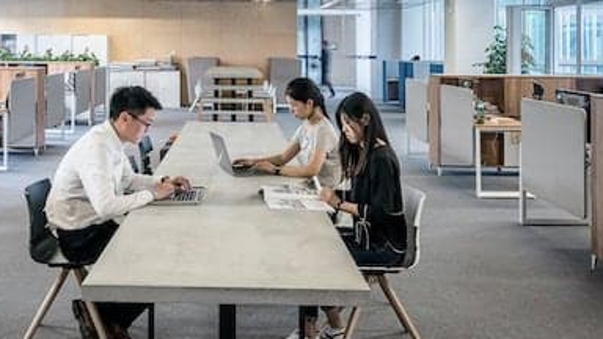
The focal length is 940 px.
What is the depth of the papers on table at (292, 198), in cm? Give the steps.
Edges: (263, 201), (331, 205)
Real size ≈ 28.5 cm
Apparent size = √((331 − 263)² + (205 − 201)²) = 68 px
Distance from the camera = focal length × real size ÷ apparent size = 940 × 28.5 ÷ 68 = 394.0 cm
